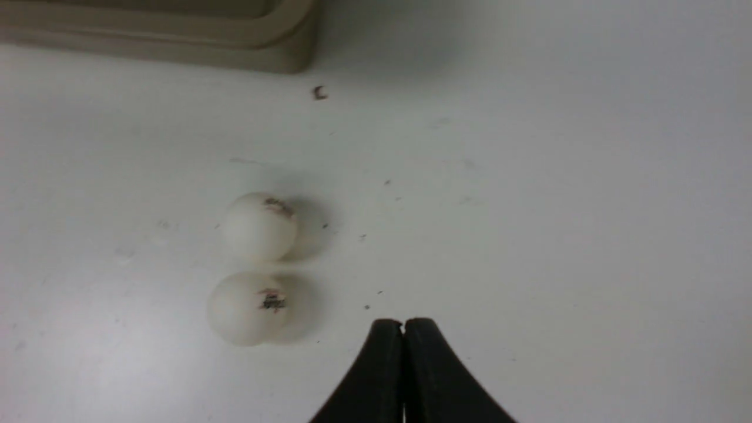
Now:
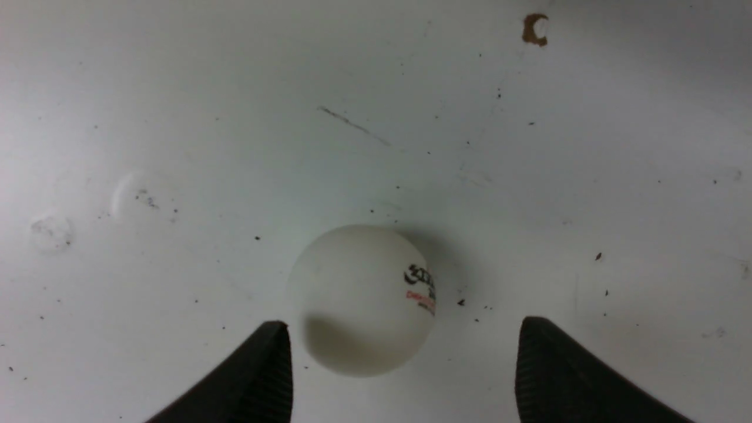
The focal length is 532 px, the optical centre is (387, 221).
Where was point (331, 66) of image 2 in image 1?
[227, 141]
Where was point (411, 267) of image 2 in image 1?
[263, 203]
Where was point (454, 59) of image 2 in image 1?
[284, 118]
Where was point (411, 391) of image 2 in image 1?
[306, 284]
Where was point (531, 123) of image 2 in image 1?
[330, 134]
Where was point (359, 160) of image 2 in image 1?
[251, 178]
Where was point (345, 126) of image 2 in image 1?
[240, 165]
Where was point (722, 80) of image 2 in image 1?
[422, 81]
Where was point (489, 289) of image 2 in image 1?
[332, 220]
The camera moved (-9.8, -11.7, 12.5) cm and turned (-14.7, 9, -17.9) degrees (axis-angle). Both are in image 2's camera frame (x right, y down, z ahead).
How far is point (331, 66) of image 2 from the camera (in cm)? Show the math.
Match in image 1: (227, 141)
Lens distortion: small
Without the rotation = (227, 141) rotated by (14.7, -9, 17.9) degrees = (173, -84)
Disparity in x = 173 − 331 = -158 px
Pixels from centre = 173 − 387 = -214 px
Depth = (focal length × move right − pixels from centre × move ahead) / disparity = (532 × (-9.8) − (-214) × 12.5) / (-158) = (-5213.6 − (-2675)) / (-158) = -2538.6 / (-158) = 16.1 cm
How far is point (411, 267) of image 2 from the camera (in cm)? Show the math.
Match in image 1: (263, 203)
Lens distortion: small
Without the rotation = (263, 203) rotated by (14.7, -9, 17.9) degrees = (198, 3)
Disparity in y = 3 − 267 = -264 px
Pixels from centre = 3 − 221 = -218 px
Depth = (focal length × move down − pixels from centre × move ahead) / disparity = (532 × (-11.7) − (-218) × 12.5) / (-264) = (-6224.4 − (-2725)) / (-264) = -3499.4 / (-264) = 13.3 cm
